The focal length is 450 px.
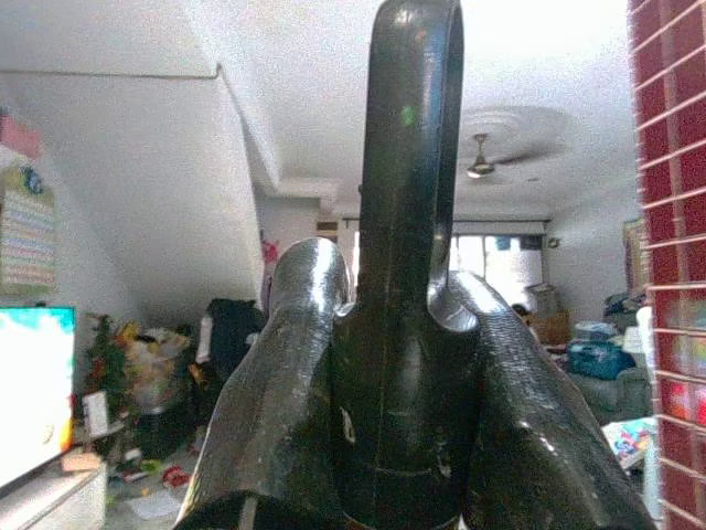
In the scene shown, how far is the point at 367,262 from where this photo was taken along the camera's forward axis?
62mm

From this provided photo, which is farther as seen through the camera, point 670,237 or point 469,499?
point 670,237

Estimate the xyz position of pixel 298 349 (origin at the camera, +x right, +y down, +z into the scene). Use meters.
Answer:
(-0.008, 0.012, 0.064)

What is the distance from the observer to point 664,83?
1.932ft

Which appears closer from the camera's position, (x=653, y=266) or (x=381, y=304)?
(x=381, y=304)

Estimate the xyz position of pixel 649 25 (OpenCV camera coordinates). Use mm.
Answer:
(415, -333, 627)

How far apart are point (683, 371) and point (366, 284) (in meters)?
0.595

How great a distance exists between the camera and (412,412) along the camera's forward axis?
0.198ft

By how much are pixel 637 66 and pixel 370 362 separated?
30.21 inches

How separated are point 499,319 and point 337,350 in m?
0.027

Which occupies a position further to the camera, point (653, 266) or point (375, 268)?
point (653, 266)

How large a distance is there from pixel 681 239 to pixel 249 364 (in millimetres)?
624

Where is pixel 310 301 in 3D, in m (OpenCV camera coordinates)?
(-0.007, 0.006, 0.074)

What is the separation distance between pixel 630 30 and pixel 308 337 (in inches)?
31.83

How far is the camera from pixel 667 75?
586 mm

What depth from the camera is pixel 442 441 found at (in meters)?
0.061

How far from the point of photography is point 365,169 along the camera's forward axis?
63 millimetres

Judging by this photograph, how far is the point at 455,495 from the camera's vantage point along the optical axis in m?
0.063

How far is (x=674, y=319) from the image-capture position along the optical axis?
1.732 ft

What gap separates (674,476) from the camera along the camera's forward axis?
50.7 cm

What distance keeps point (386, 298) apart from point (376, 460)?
2.3 centimetres
